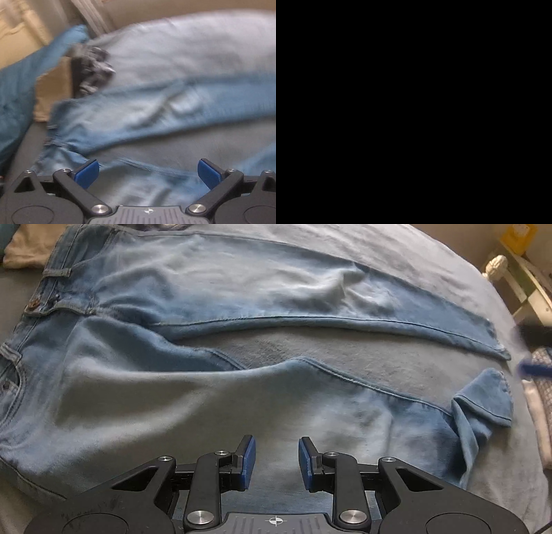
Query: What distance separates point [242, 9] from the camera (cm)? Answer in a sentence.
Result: The z-distance from the camera to point [242, 9] is 95.1cm.
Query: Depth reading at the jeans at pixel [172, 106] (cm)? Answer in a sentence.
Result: The jeans at pixel [172, 106] is at a depth of 39.4cm.
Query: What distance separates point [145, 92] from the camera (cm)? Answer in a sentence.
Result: From the lens, point [145, 92] is about 46.5cm away.
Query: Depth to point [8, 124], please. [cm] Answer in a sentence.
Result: Measured from the camera, point [8, 124] is 59.5cm away.
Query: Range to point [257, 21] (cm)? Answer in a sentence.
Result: In camera coordinates, point [257, 21] has a depth of 49.0cm.
